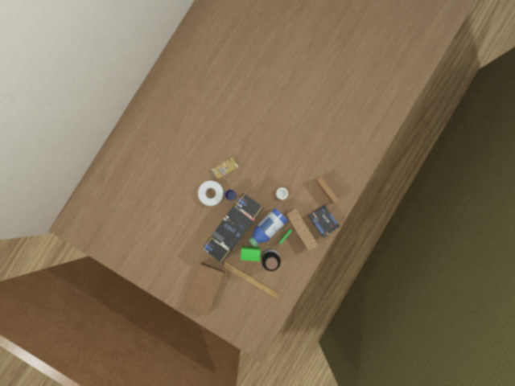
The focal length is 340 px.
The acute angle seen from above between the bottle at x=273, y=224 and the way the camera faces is 44 degrees.
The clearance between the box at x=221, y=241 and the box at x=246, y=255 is 1.7 cm.
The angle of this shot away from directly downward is 3 degrees.
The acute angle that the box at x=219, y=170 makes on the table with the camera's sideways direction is 32 degrees.
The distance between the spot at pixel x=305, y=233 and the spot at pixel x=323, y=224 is 5.9 cm.
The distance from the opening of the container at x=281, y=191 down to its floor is 1.0 cm.
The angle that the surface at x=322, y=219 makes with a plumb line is 90 degrees.
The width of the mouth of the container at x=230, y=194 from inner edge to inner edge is 2.8 cm.
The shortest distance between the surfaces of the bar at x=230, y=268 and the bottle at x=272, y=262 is 5.0 cm.
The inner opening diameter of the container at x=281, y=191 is 2.5 cm.
